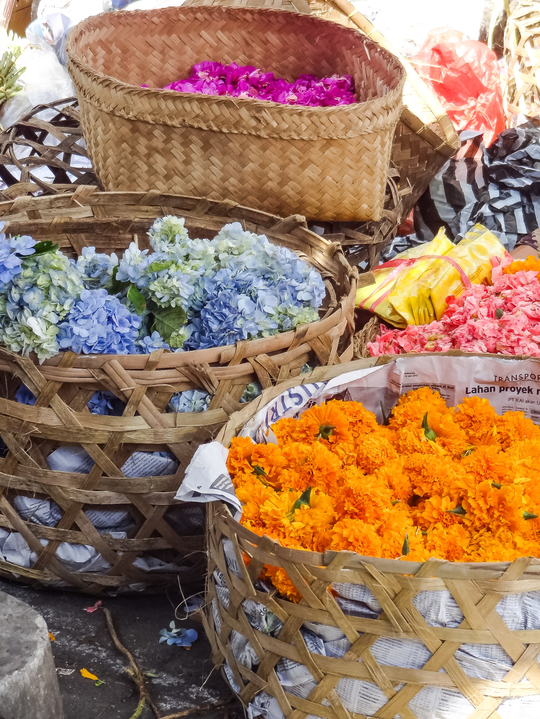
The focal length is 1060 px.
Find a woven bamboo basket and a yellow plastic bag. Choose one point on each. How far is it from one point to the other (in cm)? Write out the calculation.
Woven bamboo basket: pixel (237, 127), depth ≈ 121.1 cm
Yellow plastic bag: pixel (430, 278), depth ≈ 126.4 cm
Gap across the image ≈ 28.2 cm
Depth gap = 126.4 − 121.1 = 5.3 cm
Straight-line distance = √(gap across the image² + depth gap²) = √(28.2² + 5.3²) = 28.7 cm
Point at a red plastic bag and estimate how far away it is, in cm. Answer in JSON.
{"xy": [464, 80], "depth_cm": 181.9}
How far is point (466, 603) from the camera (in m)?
0.786
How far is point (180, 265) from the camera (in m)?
0.996
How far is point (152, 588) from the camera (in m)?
1.007
